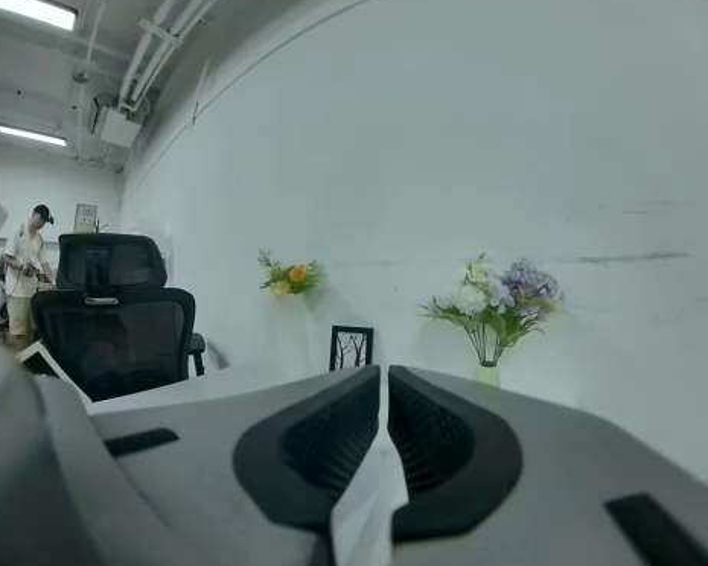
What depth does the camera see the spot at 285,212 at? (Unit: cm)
roughly 76.1 cm

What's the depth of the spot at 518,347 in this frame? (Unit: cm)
roughly 41.9 cm

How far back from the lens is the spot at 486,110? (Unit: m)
roughly 0.408 m

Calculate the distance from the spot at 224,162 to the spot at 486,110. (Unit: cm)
roughly 117.6 cm

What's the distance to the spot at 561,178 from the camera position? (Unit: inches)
roughly 13.5 in

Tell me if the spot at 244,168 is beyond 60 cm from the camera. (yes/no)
yes

